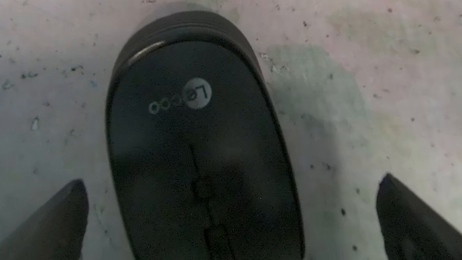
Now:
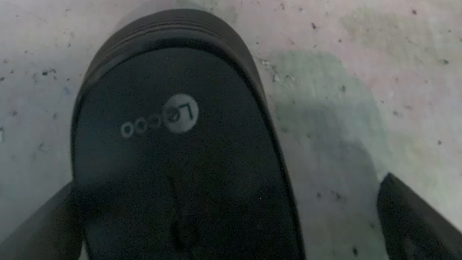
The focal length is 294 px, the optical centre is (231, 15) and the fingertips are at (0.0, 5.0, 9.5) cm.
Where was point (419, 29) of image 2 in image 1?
[394, 25]
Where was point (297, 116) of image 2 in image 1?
[292, 100]
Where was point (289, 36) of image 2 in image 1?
[284, 32]
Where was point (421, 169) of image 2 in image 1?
[398, 142]
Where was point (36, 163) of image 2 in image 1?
[67, 146]
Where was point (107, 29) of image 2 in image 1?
[127, 30]
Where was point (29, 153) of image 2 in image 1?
[61, 138]
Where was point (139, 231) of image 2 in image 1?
[164, 190]
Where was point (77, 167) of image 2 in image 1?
[112, 140]
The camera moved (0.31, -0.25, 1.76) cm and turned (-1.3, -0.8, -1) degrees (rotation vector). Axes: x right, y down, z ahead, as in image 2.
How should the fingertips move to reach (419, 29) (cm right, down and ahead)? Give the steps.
In image 1: (394, 25)
Lens distortion: small
With the camera's turn undone = (394, 25) rotated by (1.3, 0.8, 1) degrees = (399, 21)
Shift in x = 399 − 419 = -20 px
Pixels from centre = 399 − 231 = 168 px
Depth = (focal length × move right − pixels from centre × move ahead) ÷ shift = (294 × 0.31 − 168 × 1.76) ÷ (-20) = (91.14 − 295.68) ÷ (-20) = -204.54 ÷ (-20) = 10.2 cm
Right of the camera = (x − centre x) × depth ÷ focal length = (419 − 231) × 10.2 ÷ 294 = 6.5 cm
Down from the camera = (y − centre y) × depth ÷ focal length = (29 − 15) × 10.2 ÷ 294 = 0.5 cm
Offset = (right, down, depth) − fingertips = (6.5, 0.5, 10.2) − (0.0, 5.0, 9.5) = (6.5, -4.5, 0.7) cm
Would the fingertips close on that exact spot? no
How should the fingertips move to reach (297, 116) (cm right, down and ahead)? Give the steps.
In image 1: (292, 100)
Lens distortion: small
With the camera's turn undone = (292, 100) rotated by (1.3, 0.8, 1) degrees = (294, 94)
Shift in y = 94 − 116 = -22 px
Pixels from centre = 94 − 15 = 79 px
Depth = (focal length × move down − pixels from centre × move ahead) ÷ shift = (294 × (-0.25) − 79 × 1.76) ÷ (-22) = (-73.5 − 139.04) ÷ (-22) = -212.54 ÷ (-22) = 9.7 cm
Right of the camera ≈ 2.2 cm
Down from the camera ≈ 3.1 cm
Offset = (right, down, depth) − fingertips = (2.2, 3.1, 9.7) − (0.0, 5.0, 9.5) = (2.2, -1.9, 0.2) cm
Would the fingertips close on that exact spot? maybe
